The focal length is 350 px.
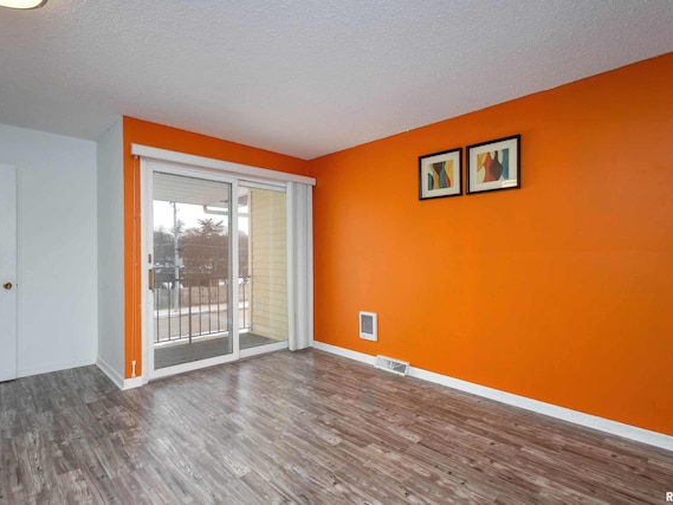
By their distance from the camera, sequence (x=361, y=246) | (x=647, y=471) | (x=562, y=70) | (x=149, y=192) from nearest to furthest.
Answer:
(x=647, y=471)
(x=562, y=70)
(x=149, y=192)
(x=361, y=246)

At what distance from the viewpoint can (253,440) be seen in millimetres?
2363

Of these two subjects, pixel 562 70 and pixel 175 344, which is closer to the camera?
pixel 562 70

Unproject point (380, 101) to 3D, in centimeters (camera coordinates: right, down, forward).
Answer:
(37, -128, 299)

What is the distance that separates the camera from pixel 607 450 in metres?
2.29

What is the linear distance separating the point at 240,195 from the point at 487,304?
296 cm

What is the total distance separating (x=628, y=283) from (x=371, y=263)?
227 cm

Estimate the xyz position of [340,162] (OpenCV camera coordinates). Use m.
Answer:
(0.04, -1.13, 4.45)

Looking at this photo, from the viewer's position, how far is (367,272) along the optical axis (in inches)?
163

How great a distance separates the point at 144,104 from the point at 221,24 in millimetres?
1437

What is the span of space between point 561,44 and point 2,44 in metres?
3.42

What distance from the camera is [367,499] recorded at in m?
1.81

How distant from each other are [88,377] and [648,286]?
191 inches

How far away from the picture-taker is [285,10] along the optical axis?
1842mm

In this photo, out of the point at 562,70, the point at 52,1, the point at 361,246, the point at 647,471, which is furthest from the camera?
the point at 361,246

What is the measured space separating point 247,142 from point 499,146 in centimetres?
264

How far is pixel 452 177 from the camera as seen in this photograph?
11.0ft

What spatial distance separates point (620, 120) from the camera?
2507mm

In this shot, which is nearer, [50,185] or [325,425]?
[325,425]

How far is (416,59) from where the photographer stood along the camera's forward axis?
7.72ft

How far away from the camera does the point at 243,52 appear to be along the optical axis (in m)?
2.23

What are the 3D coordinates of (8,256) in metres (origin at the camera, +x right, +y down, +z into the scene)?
(-3.28, 0.04, 3.43)

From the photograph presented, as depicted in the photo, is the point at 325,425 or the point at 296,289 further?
the point at 296,289
